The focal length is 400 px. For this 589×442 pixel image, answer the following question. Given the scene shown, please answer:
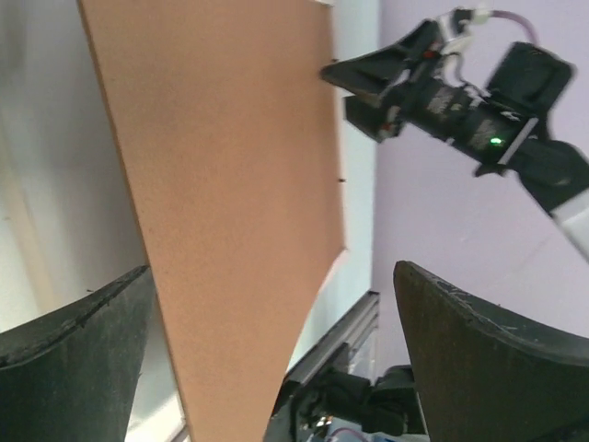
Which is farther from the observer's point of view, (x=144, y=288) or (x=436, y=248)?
(x=436, y=248)

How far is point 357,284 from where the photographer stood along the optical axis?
2.348ft

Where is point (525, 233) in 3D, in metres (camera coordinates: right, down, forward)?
(0.411, 0.022, 0.710)

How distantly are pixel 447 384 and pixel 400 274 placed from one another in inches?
1.75

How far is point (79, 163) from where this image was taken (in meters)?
0.215

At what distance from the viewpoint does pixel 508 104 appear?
0.400m

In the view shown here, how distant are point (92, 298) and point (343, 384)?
1.685 feet

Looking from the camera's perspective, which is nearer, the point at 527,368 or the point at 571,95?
the point at 527,368

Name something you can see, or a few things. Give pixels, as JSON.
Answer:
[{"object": "board", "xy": [232, 138]}]

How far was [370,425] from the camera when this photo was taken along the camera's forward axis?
0.517 m

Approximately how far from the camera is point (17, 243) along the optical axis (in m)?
0.189

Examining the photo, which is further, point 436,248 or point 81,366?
point 436,248

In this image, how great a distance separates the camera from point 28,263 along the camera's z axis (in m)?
0.194

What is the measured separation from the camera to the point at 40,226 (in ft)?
0.647

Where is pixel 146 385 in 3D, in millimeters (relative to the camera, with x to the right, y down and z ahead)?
(-103, 115, 271)

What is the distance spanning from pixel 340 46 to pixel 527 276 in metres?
0.523

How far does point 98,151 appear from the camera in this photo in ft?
0.736

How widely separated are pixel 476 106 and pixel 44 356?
435 mm
